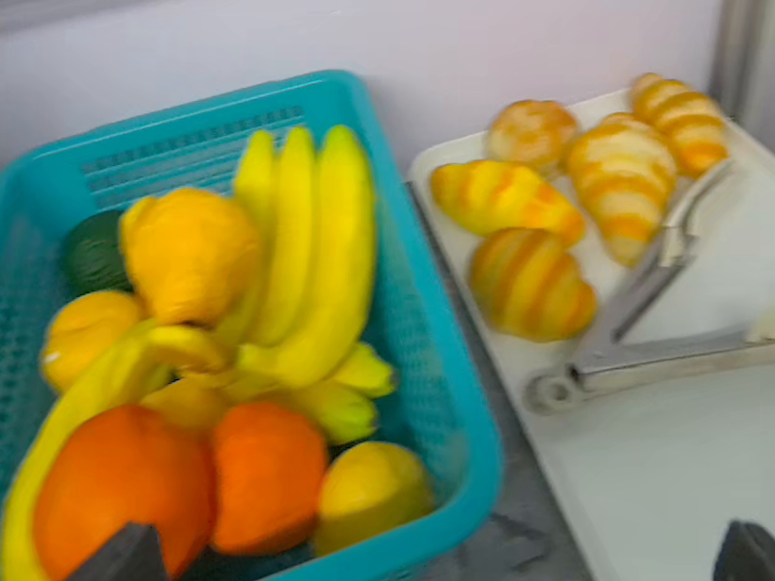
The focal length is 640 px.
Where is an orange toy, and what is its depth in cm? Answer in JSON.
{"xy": [267, 443], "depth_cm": 30.7}
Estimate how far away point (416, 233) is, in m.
0.348
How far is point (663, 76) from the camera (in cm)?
58.9
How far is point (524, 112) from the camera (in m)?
0.512
